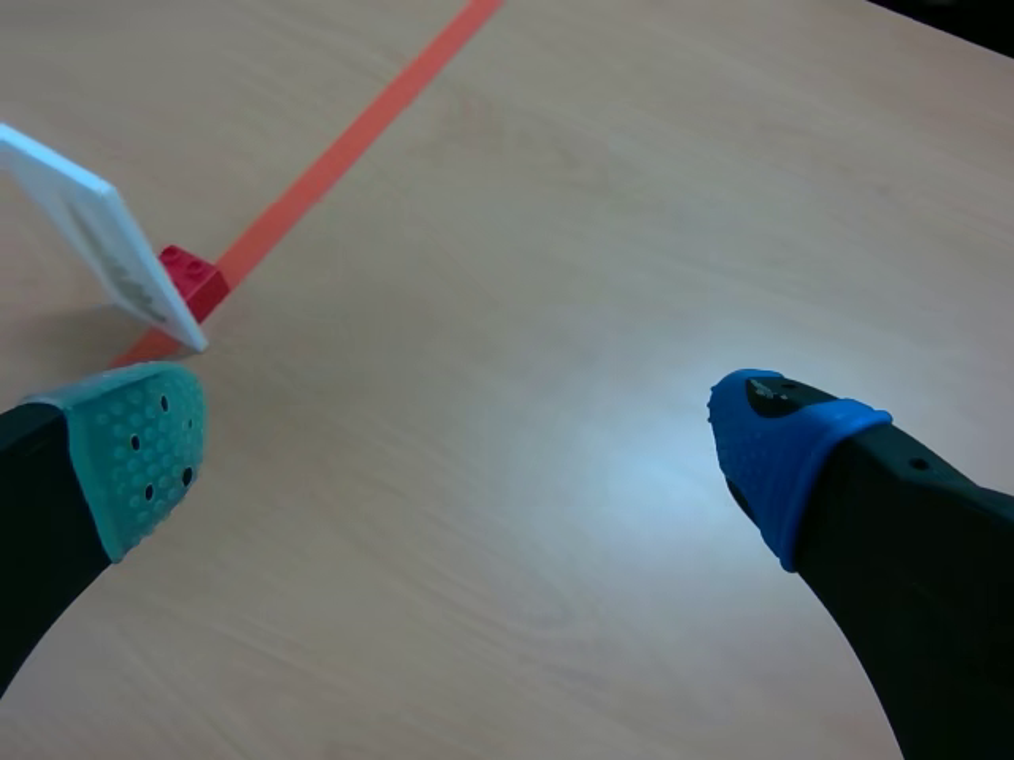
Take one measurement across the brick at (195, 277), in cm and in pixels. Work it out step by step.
True span ≈ 3.7 cm
Edge pixels: (176, 246), (215, 308)
Span in pixels = √((215 - 176)² + (308 - 246)²) = 73 px
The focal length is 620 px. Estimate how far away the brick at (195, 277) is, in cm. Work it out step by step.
Depth = focal length · true span / span in pixels = 620 · 3.7 / 73 = 31.4 cm
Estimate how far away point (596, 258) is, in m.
0.364
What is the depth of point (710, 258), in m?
0.371
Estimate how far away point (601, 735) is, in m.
0.263
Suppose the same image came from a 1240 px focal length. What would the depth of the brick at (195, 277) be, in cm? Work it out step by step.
Depth = focal length · true span / span in pixels = 1240 · 3.7 / 73 = 62.8 cm
